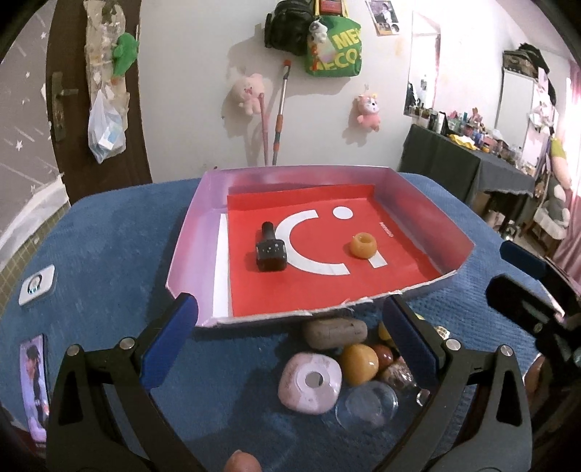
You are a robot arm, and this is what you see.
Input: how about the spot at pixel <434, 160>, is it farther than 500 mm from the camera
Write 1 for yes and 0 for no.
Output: 1
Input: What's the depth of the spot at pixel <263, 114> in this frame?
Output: 1129 mm or so.
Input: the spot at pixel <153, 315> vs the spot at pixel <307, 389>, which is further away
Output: That's the spot at pixel <153, 315>.
